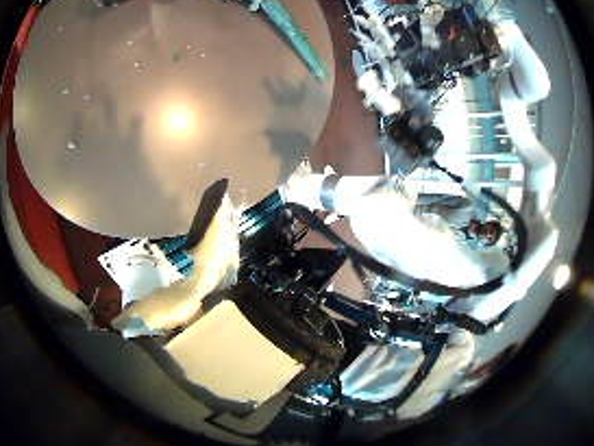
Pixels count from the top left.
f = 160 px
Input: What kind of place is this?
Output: A robotics lab or workshop
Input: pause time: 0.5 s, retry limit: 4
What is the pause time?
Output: 0.5 s
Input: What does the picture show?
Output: A fisheye view of a white robot arm and gripper parts with black cables beside a shiny, round-looking tabletop.
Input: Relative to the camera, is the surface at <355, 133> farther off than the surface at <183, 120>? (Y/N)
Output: Y
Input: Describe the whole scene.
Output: A wide fisheye lens shows a glossy, pale brown surface with a bright light reflected in it at the upper left. White robot arm parts and black cables fill the right side, with a pale yellowish square panel and a cream-coloured piece near the bottom. The edges of the picture fade to dark.
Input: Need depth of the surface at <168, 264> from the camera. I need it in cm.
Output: 30.5 cm from the camera.
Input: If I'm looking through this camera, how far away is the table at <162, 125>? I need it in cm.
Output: 16.8 cm from the camera.
